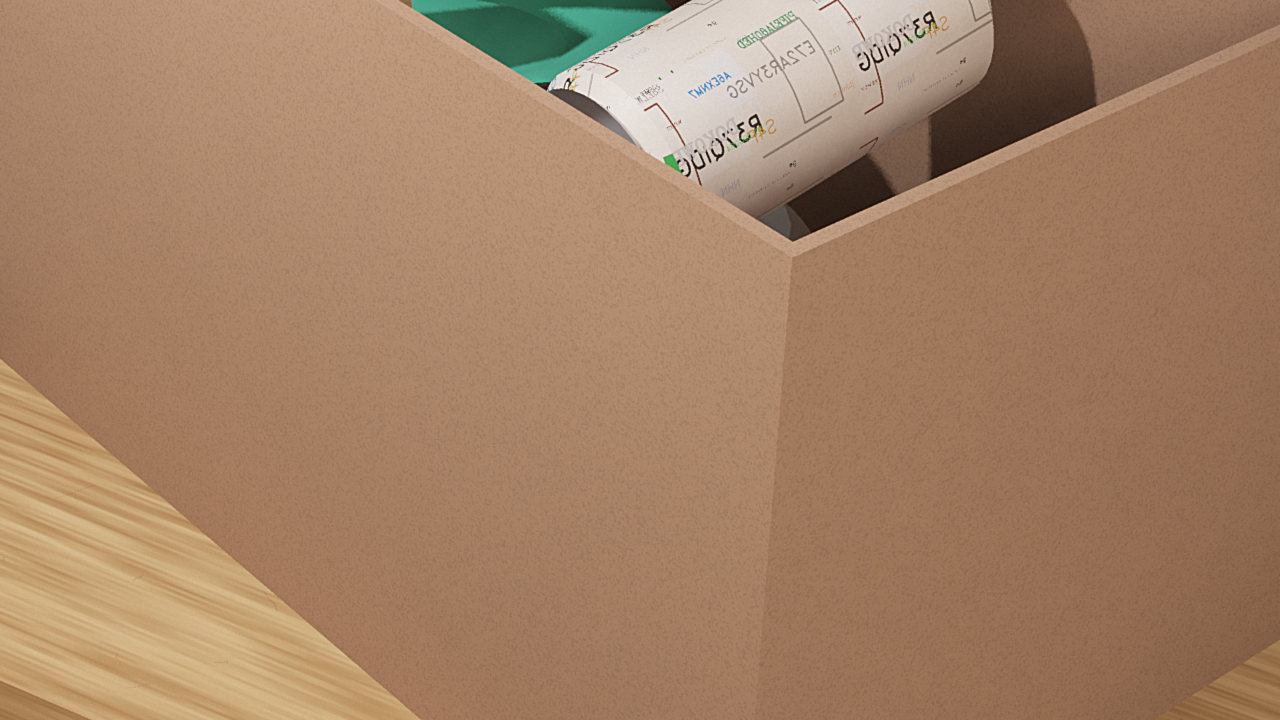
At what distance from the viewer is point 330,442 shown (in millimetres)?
795

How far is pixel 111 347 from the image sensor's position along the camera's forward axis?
882 mm

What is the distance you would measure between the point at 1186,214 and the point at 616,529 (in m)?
0.160

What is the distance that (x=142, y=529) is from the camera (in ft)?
2.884

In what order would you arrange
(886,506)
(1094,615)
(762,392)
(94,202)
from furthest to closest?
(94,202) > (1094,615) > (886,506) > (762,392)

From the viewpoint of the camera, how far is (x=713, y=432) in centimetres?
65.3

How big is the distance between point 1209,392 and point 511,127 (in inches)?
8.23

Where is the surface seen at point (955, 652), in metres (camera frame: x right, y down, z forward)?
(0.080, 0.074, 0.731)

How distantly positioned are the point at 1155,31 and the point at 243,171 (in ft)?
0.905

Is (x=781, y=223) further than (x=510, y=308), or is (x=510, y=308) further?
(x=781, y=223)

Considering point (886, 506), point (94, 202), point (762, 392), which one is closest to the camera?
point (762, 392)

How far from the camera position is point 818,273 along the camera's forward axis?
0.618 meters

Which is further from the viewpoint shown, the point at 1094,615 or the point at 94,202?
the point at 94,202

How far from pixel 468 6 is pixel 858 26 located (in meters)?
0.155

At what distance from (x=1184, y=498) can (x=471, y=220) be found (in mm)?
215

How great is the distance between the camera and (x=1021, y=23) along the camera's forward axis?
35.34 inches

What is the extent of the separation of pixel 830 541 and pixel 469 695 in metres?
0.156

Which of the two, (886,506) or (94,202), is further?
(94,202)

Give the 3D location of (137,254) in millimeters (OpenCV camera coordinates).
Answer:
(-148, -31, 846)

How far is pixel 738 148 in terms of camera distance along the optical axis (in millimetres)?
800

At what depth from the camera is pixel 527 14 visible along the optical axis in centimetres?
92.1

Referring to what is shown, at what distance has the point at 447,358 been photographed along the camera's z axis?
2.400ft

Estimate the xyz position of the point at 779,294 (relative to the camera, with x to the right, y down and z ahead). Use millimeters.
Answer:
(30, -14, 617)
